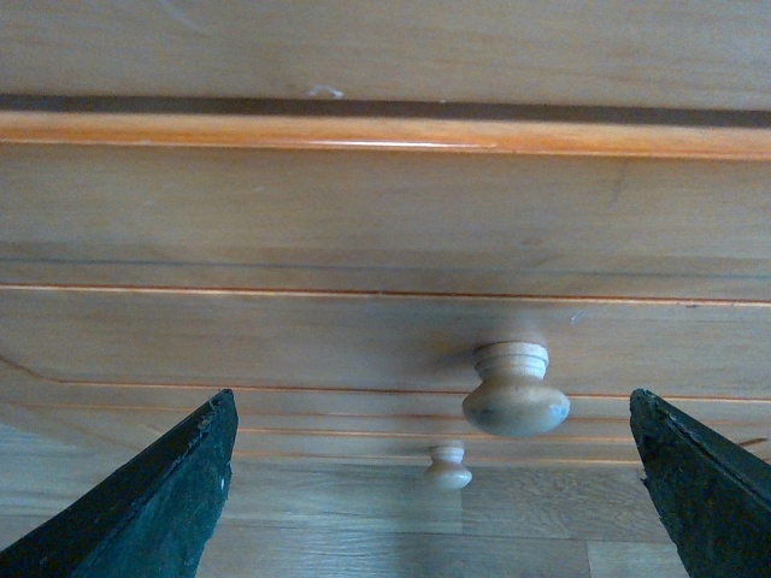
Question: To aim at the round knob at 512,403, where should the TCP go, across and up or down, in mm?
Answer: Right 20 millimeters, down 5 millimeters

